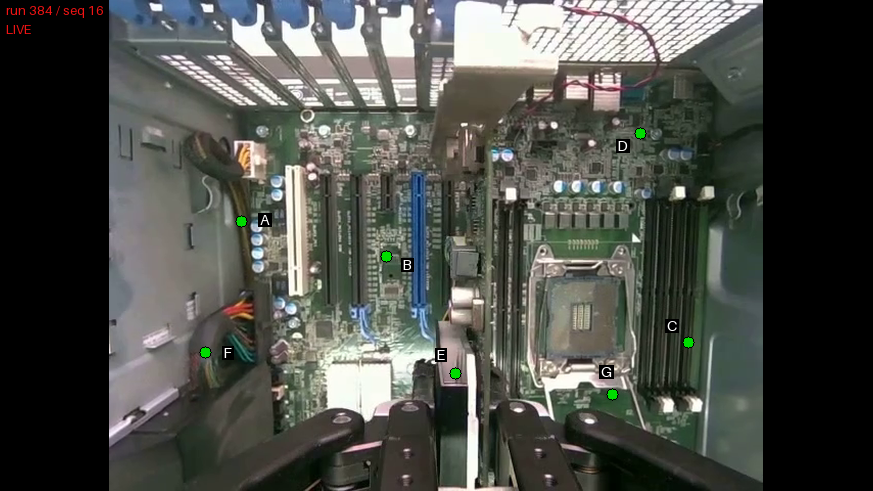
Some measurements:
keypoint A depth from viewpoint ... 26.9 cm
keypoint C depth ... 28.6 cm
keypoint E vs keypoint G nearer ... keypoint E
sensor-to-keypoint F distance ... 21.4 cm
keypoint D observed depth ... 27.8 cm
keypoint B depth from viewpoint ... 28.0 cm
